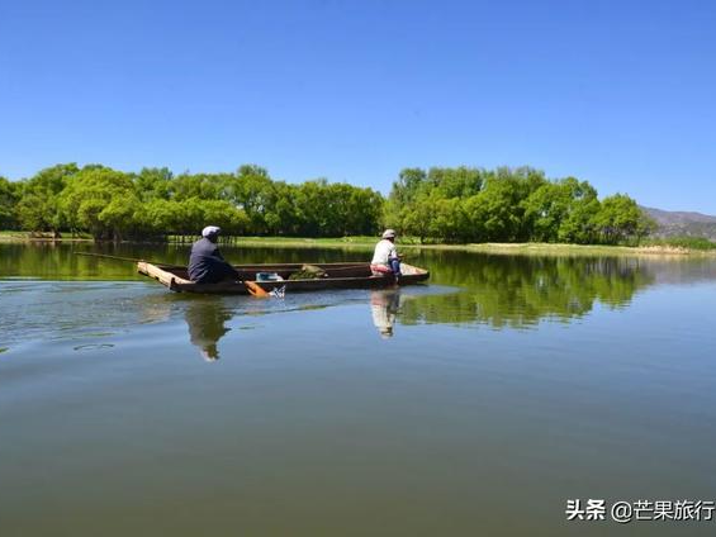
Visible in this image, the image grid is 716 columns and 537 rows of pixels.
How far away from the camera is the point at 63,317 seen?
13472 millimetres

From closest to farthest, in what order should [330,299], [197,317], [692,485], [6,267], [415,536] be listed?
[415,536]
[692,485]
[197,317]
[330,299]
[6,267]

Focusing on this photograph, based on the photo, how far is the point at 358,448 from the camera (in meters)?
6.17

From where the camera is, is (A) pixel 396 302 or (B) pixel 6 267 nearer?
(A) pixel 396 302

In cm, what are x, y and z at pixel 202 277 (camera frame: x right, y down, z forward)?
(-448, 28, 1764)

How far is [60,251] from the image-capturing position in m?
51.3

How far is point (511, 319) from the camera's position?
51.7 feet

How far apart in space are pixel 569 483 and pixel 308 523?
2.44 metres

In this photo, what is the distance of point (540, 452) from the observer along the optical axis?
6.24 m

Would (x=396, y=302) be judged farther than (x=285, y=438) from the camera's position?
Yes

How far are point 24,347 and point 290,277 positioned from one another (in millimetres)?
11672

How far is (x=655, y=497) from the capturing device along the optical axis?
17.5 ft

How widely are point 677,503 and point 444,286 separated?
64.6 feet

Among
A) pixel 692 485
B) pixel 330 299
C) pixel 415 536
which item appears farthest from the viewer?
pixel 330 299

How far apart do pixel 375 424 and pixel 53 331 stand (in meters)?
7.85

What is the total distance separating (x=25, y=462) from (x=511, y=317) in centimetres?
1280

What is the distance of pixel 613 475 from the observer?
5733mm

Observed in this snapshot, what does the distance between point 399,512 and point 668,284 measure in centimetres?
3010

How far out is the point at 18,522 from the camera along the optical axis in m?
4.58

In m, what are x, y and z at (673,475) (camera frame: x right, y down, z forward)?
(3.01, 1.97, 5.78)

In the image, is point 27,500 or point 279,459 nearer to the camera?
point 27,500

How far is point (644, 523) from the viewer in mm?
4902

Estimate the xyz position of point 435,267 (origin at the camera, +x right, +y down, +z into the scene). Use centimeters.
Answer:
(514, -4, 4053)
